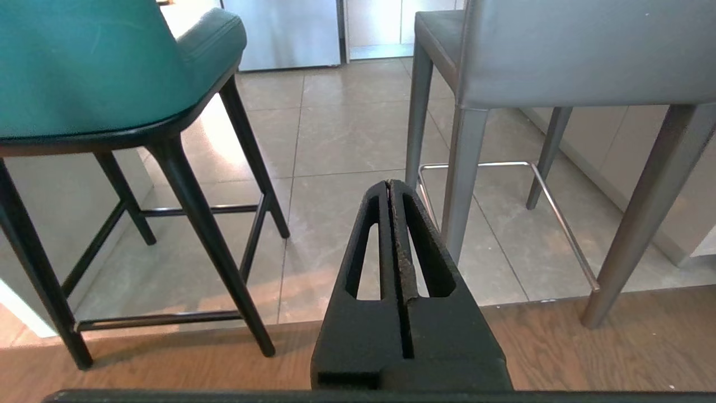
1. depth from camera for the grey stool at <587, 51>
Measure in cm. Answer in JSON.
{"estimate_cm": 43.7}
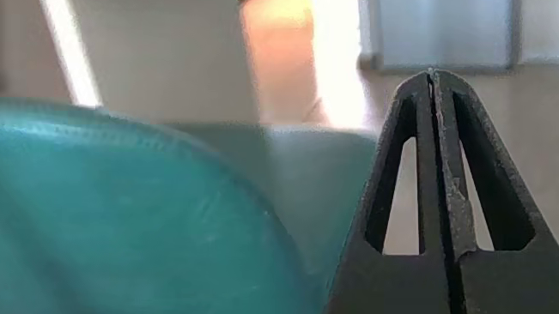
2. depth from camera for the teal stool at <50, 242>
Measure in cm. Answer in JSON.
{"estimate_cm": 39.2}
